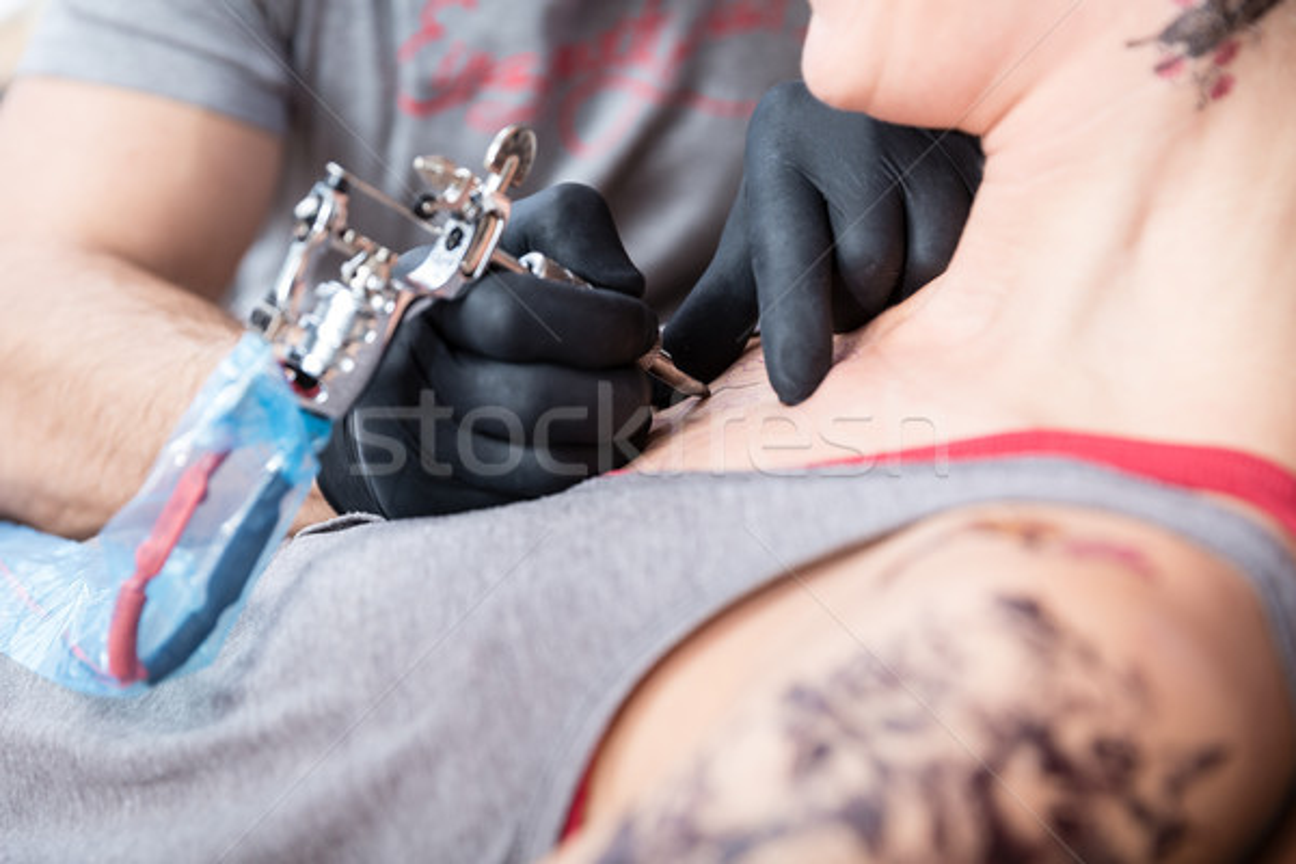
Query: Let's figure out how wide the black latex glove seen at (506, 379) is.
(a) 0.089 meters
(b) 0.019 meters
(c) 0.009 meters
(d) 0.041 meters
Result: (a) 0.089 meters
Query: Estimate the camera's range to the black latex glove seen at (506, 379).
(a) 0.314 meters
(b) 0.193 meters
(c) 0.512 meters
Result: (c) 0.512 meters
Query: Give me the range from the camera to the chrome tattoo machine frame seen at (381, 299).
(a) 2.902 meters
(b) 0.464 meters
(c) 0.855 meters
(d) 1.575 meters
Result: (b) 0.464 meters
